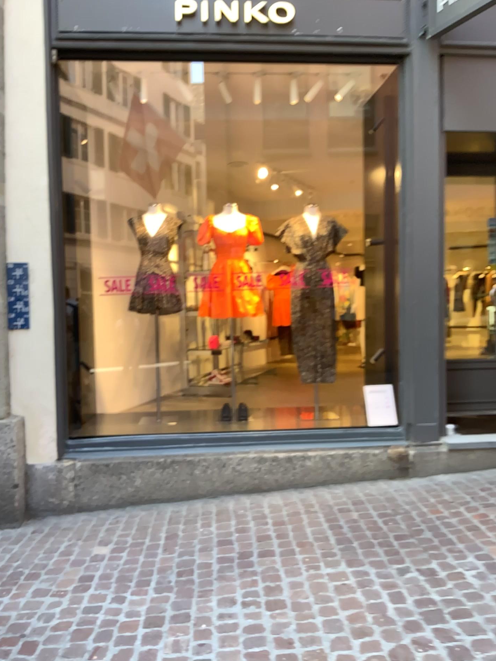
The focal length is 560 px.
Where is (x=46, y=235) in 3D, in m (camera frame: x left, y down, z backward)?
(1.36, -0.65, -3.82)

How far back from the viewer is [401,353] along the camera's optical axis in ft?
13.8

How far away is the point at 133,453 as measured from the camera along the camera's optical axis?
13.0 ft

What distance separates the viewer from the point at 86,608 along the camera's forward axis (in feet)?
8.65

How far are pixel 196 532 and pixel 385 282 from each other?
2.34 meters

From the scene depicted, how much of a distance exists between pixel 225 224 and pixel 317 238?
74 cm

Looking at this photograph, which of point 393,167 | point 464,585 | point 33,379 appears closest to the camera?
point 464,585

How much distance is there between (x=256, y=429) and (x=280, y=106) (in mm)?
2565

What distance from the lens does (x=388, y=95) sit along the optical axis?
420 cm

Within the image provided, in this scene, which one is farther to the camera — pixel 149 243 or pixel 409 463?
pixel 149 243

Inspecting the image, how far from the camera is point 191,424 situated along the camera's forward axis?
431cm

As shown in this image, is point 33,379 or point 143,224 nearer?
point 33,379

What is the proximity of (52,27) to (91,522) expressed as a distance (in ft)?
10.9

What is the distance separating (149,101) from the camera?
4.29m

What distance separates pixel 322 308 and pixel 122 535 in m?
2.24

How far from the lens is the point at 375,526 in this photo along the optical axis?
3.24 meters

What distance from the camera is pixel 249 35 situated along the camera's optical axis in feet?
12.7

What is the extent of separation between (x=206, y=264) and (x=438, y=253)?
1.72 meters

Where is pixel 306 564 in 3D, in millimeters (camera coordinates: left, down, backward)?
(-302, 1196, -2893)

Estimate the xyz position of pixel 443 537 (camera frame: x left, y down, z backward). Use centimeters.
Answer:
(-105, 111, -303)

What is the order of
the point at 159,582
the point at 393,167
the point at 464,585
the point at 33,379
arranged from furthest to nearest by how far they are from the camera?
the point at 393,167, the point at 33,379, the point at 159,582, the point at 464,585

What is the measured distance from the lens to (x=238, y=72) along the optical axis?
4.21 m

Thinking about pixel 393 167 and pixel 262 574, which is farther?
pixel 393 167
